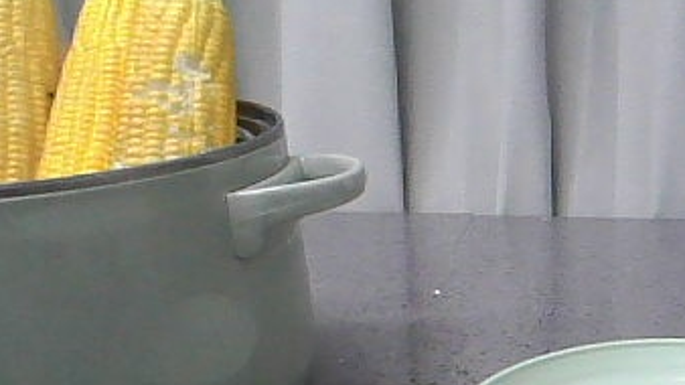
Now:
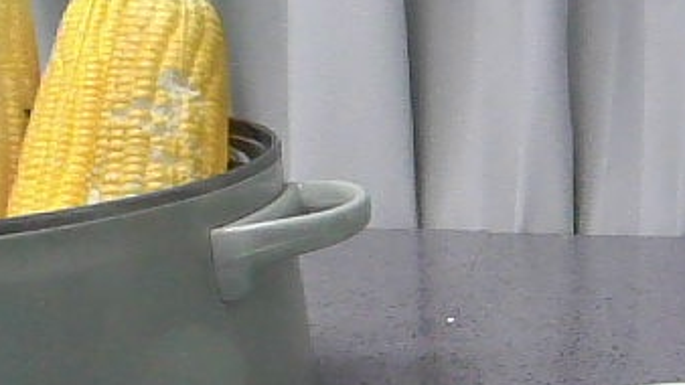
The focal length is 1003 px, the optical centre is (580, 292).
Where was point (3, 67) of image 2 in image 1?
[29, 54]
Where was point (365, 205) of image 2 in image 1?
[361, 175]
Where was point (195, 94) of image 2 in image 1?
[206, 76]
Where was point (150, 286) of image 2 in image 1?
[176, 241]
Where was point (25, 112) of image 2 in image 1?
[49, 95]
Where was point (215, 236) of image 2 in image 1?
[230, 198]
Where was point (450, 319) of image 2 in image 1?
[437, 291]
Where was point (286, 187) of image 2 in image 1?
[290, 160]
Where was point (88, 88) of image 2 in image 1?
[107, 72]
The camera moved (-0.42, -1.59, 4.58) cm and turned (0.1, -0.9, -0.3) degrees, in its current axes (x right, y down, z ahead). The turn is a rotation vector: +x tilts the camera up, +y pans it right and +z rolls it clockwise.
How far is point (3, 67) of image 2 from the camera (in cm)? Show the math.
Match in image 1: (29, 54)
Lens distortion: small
Without the rotation = (29, 54) rotated by (-0.1, 0.9, 0.3) degrees = (51, 55)
Shift in x = 51 - 3 = 48 px
Pixels from centre = 51 - 580 = -529 px
Depth = (focal length * move right - pixels from centre * move ahead) / shift = (1003 * (-0.42) - (-529) * 4.58) / 48 = (-421.26 - (-2422.82)) / 48 = 2001.56 / 48 = 41.7 cm
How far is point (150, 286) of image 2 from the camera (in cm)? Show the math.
Match in image 1: (176, 241)
Lens distortion: small
Without the rotation = (176, 241) rotated by (-0.1, 0.9, 0.3) degrees = (194, 241)
Shift in y = 241 - 286 = -45 px
Pixels from centre = 241 - 292 = -51 px
Depth = (focal length * move down - pixels from centre * move ahead) / shift = (1003 * (-1.59) - (-51) * 4.58) / (-45) = (-1594.77 - (-233.58)) / (-45) = -1361.19 / (-45) = 30.2 cm
